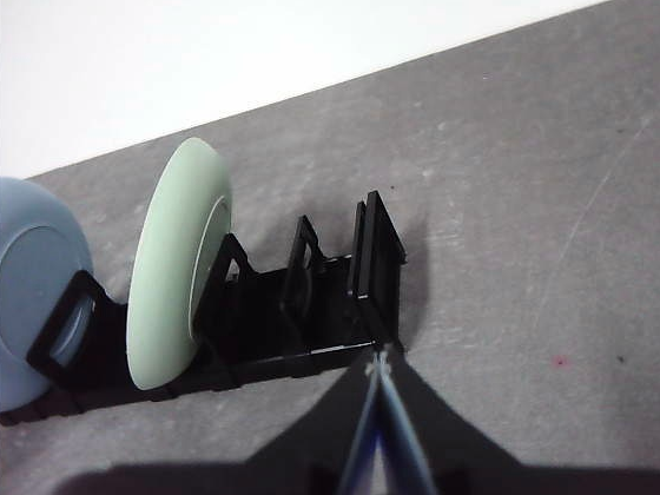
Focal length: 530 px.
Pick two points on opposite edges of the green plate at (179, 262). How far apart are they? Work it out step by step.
True size ≈ 18.4 cm
Edges: (141, 389), (209, 145)
Apparent size = √((209 − 141)² + (389 − 145)²) = 253 px
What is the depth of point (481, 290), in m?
0.426
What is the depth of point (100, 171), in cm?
86.0
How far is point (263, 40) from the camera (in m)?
0.766
